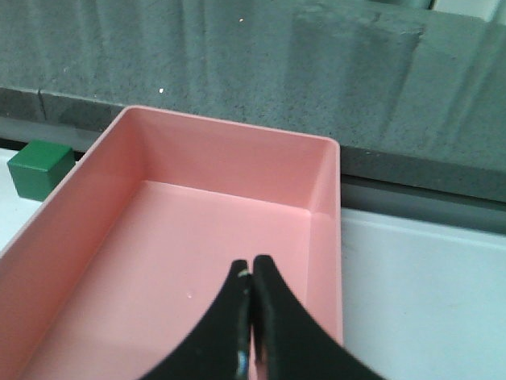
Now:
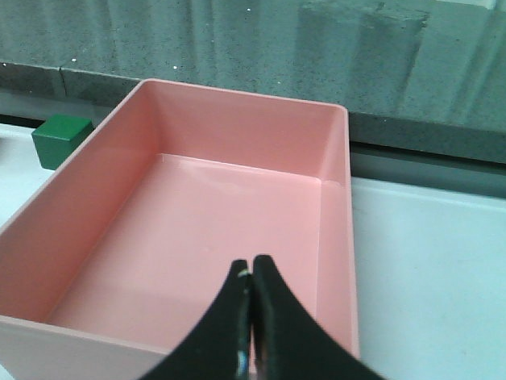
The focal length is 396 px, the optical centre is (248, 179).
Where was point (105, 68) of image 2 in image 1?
[87, 91]
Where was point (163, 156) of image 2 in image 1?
[148, 183]
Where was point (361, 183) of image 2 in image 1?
[351, 215]
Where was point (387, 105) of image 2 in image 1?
[381, 137]
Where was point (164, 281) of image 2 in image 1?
[143, 332]
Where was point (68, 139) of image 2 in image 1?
[46, 170]
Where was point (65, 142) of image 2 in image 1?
[43, 173]
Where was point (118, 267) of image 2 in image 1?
[95, 315]
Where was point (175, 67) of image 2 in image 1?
[161, 90]
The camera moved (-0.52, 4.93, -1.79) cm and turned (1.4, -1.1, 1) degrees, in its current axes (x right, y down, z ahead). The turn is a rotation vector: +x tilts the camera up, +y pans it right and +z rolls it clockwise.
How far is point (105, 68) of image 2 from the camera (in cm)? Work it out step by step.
Same point in image 1: (87, 91)
Lens distortion: small
Corrected for the turn = (87, 91) rotated by (-1.4, 1.1, -1) degrees = (95, 104)
Parallax in y = 104 - 68 = 36 px
Pixels from centre = 104 - 179 = -75 px
Depth = (focal length * move down - pixels from centre * move ahead) / parallax = (396 * 4.93 - (-75) * (-1.79)) / 36 = (1952.28 - 134.25) / 36 = 1818.03 / 36 = 50.5 cm
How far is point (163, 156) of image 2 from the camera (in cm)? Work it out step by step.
Same point in image 1: (148, 183)
Lens distortion: small
Corrected for the turn = (148, 183) rotated by (-1.4, 1.1, -1) degrees = (156, 194)
Parallax in y = 194 - 156 = 38 px
Pixels from centre = 194 - 179 = 15 px
Depth = (focal length * move down - pixels from centre * move ahead) / parallax = (396 * 4.93 - 15 * (-1.79)) / 38 = (1952.28 - (-26.85)) / 38 = 1979.13 / 38 = 52.1 cm
